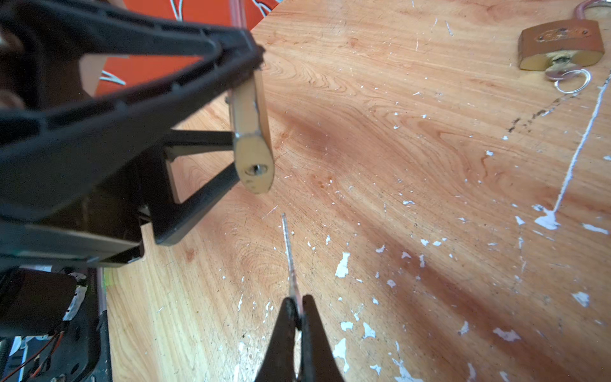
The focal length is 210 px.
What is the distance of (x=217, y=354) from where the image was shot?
183 millimetres

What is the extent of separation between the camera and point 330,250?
0.620 ft

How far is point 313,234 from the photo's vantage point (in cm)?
20.2

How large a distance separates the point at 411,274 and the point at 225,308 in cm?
16.4

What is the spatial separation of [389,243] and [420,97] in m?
0.155

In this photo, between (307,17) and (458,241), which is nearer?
(458,241)

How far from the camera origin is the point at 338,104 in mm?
272

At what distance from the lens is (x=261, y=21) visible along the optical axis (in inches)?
19.69

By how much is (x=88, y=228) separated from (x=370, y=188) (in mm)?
190

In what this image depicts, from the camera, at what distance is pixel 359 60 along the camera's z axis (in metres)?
0.297

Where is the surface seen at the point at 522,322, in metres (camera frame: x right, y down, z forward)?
(0.133, 0.077, 0.126)

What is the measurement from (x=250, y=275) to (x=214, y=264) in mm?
47

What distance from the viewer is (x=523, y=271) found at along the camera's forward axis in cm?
13.7

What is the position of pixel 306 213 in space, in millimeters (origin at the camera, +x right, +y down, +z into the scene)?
(8, 27, 216)

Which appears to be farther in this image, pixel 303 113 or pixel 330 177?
pixel 303 113

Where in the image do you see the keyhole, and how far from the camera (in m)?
(253, 169), 0.089 m

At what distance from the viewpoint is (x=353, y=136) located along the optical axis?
0.786 ft
